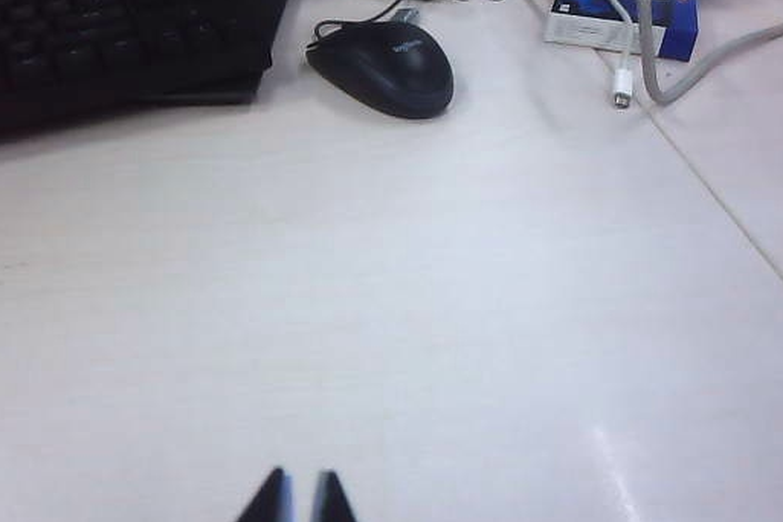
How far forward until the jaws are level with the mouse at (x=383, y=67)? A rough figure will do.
~0.33 meters
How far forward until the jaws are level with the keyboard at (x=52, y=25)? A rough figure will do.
~0.34 meters
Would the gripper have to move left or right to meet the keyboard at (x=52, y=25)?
Left
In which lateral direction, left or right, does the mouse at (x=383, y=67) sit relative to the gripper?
Right
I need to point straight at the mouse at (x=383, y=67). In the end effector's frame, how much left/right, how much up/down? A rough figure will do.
0.01 meters right; 0.05 meters down
